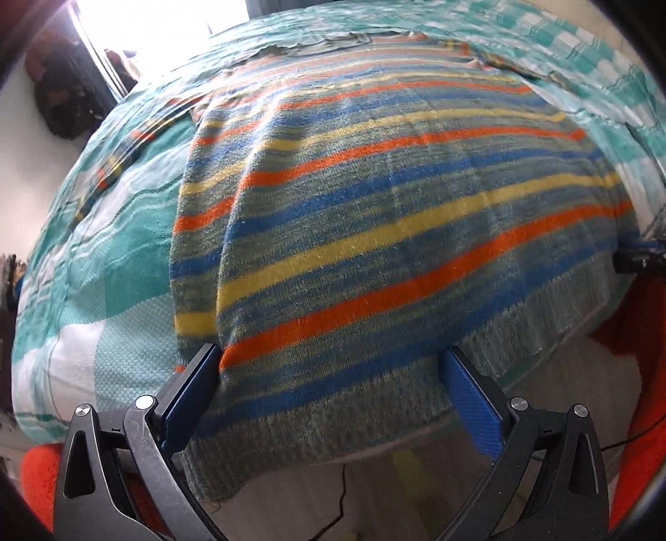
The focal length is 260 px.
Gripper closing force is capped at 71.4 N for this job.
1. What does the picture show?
A striped knitted garment lies spread on a green and white checked cover, with two dark gripper fingers with blue pads in front of it.
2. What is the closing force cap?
71.4 N
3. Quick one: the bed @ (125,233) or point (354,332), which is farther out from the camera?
The bed @ (125,233)
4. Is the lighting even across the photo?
No, the top left is very bright and washed out, while the lower part is dimmer.
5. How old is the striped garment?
I can't tell its age from a photo.
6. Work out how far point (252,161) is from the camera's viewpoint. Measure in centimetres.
13.2 cm
